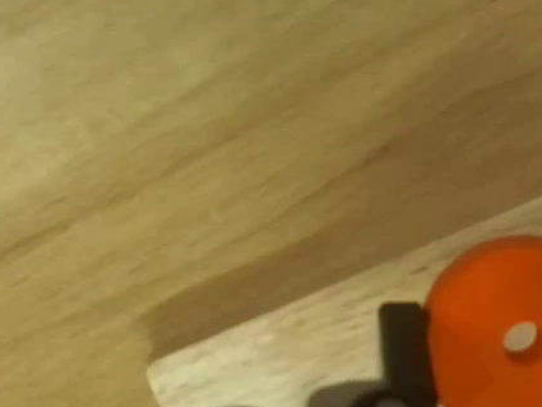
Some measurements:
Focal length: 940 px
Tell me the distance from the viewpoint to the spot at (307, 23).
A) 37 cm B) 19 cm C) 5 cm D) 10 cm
B
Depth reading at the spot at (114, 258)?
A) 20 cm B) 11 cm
A
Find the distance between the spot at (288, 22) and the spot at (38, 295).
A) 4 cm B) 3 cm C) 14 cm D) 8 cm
D
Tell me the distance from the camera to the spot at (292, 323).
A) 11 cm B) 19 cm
B
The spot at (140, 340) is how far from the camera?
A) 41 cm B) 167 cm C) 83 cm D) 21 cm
D
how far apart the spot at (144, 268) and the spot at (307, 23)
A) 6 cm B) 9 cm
A
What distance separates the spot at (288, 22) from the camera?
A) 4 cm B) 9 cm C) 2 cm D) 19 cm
D
